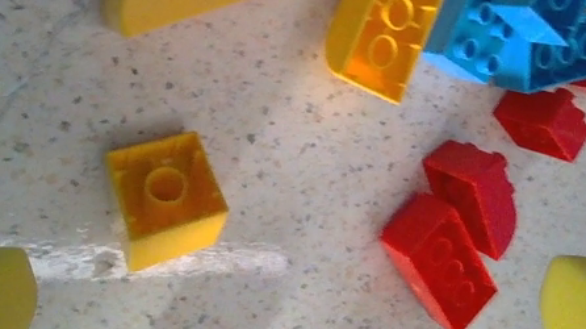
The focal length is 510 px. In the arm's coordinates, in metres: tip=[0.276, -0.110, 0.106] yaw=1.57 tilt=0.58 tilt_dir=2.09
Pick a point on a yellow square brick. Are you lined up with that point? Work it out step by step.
Yellow square brick: pixel (164, 196)
Spot straight below the gripper: (153, 147)
Error right in the picture ≈ 0.001 m
Error up in the picture ≈ -0.015 m
Picture right, in the arm's axes = (cos(yaw), sin(yaw)) = (cos(1.57), sin(1.57)) = (0.001, 1.000)
Picture up, in the arm's axes = (-sin(yaw), cos(yaw)) = (-1.000, 0.001)
Move = error right * picture right + error up * picture up = 0.001 * (0.001, 1.000) + (-0.015) * (-1.000, 0.001) = (0.015, 0.001) m
New position = tip + move = (0.276, -0.110) + (0.015, 0.001) = (0.291, -0.109) m
Length of the move = sqrt(0.015^2 + 0.001^2) = 0.015 m
Lined up (within 0.02 m)? 0.015 < 0.02, so yes
